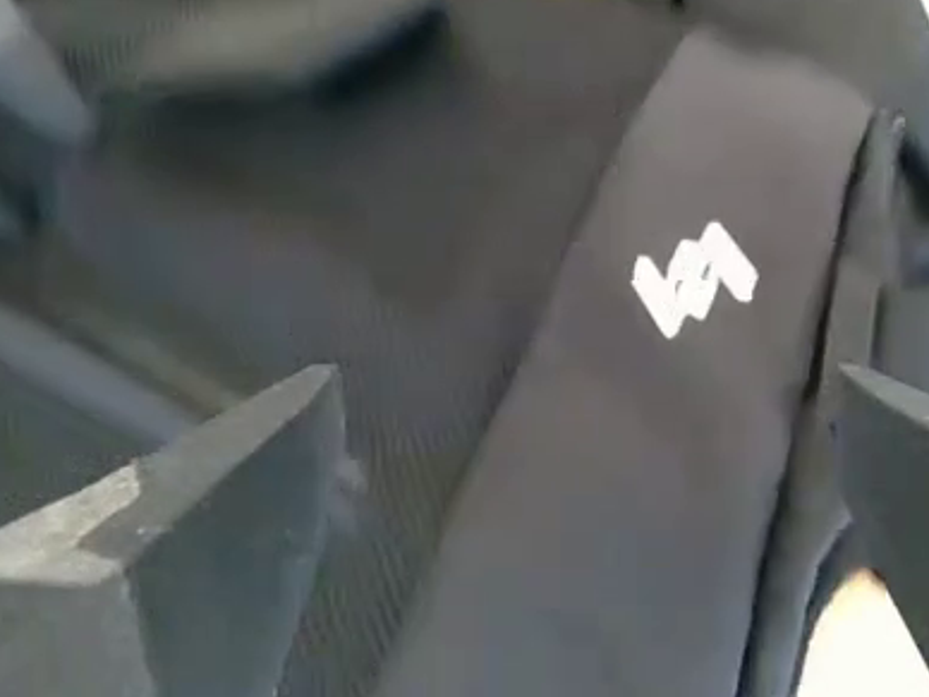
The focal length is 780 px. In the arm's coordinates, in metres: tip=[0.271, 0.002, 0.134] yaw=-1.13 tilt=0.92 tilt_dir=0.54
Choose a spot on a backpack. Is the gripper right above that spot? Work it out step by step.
Backpack: at (408, 188)
Going straight down, the gripper lands at: (611, 588)
Offset right in the image ≈ -0.053 m
Offset up in the image ≈ 0.100 m
Image right, in the arm's axes = (cos(yaw), sin(yaw)) = (cos(-1.13), sin(-1.13)) = (0.427, -0.904)
Image up, in the arm's axes = (-sin(yaw), cos(yaw)) = (0.904, 0.427)
Move = offset right × image right + offset up × image up = -0.053 × (0.427, -0.904) + 0.100 × (0.904, 0.427) = (0.068, 0.091) m
Target = tip + move = (0.271, 0.002) + (0.068, 0.091) = (0.339, 0.093) m
Length of the move = √(0.068² + 0.091²) = 0.114 m
Lined up (within 0.02 m)? 0.114 ≥ 0.02, so no
